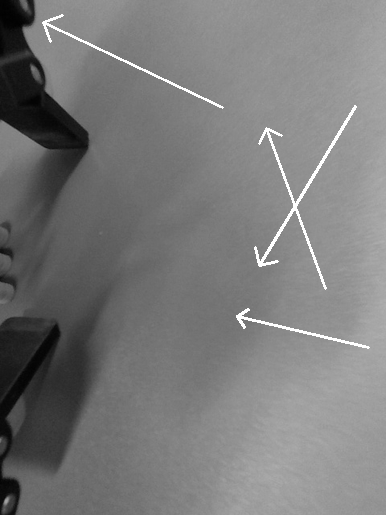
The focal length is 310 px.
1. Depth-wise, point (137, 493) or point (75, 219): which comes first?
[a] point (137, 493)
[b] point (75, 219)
[a] point (137, 493)
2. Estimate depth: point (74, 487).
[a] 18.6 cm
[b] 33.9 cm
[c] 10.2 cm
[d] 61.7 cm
[c] 10.2 cm
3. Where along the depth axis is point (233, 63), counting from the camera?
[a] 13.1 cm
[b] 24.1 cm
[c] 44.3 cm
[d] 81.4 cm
[a] 13.1 cm
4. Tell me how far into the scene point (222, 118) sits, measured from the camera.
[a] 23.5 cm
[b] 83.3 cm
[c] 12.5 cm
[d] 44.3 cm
[c] 12.5 cm
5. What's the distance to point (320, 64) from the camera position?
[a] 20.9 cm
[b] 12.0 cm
[b] 12.0 cm
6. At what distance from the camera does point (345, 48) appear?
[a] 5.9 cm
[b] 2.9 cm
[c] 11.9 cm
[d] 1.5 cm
[c] 11.9 cm
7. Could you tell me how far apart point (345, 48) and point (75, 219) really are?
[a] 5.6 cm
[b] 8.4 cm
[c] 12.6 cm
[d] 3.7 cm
[c] 12.6 cm
